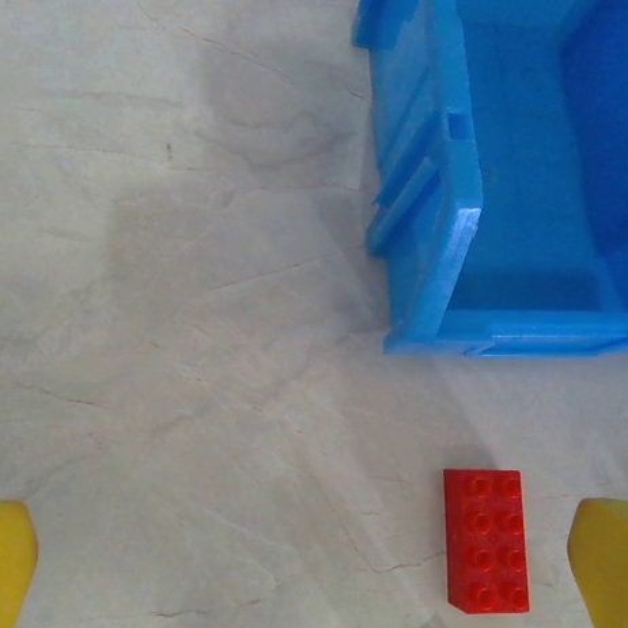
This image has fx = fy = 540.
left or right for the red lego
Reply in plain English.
Relative to the gripper, the red lego is on the right.
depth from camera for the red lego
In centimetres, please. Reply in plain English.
The red lego has a depth from the camera of 24.6cm.
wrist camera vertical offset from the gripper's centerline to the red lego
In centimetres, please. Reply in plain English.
On the wrist cam picture, the red lego is away from where the fingers aim, vertically, by 12.4cm down.
